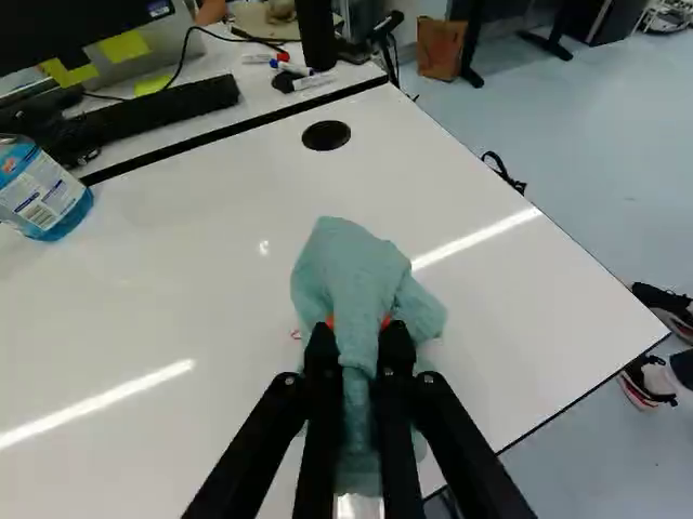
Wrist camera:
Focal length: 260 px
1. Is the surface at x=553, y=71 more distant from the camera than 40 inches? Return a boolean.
true
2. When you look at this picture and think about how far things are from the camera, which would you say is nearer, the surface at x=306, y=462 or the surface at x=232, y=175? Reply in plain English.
Comparing the surface at x=306, y=462 with the surface at x=232, y=175, the nearer to the camera is the surface at x=306, y=462.
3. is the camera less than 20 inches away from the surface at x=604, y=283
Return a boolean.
true
